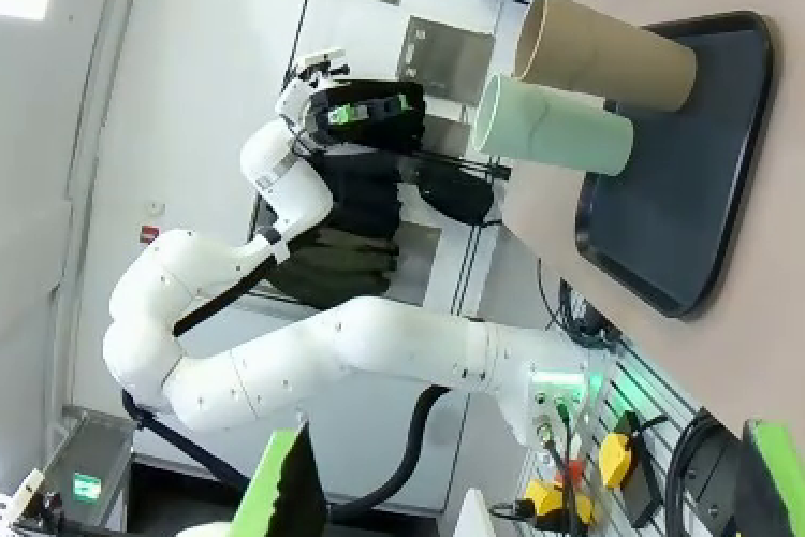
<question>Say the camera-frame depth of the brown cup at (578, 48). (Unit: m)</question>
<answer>0.664 m</answer>
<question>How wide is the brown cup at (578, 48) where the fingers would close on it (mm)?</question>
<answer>71 mm</answer>
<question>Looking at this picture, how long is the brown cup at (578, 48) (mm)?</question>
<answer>166 mm</answer>
